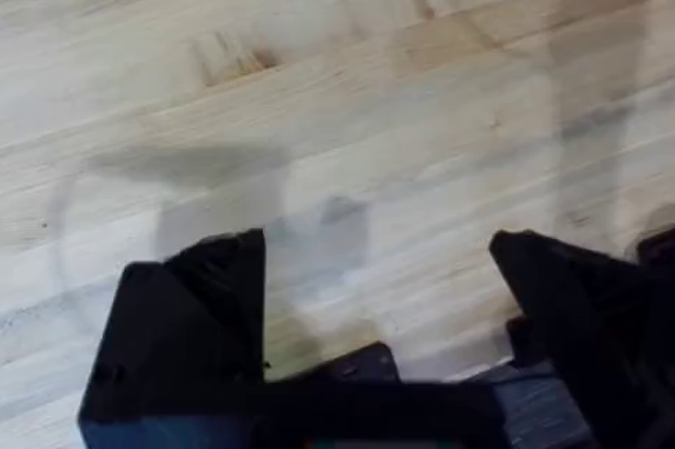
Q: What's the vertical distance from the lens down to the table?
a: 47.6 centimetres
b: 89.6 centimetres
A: a
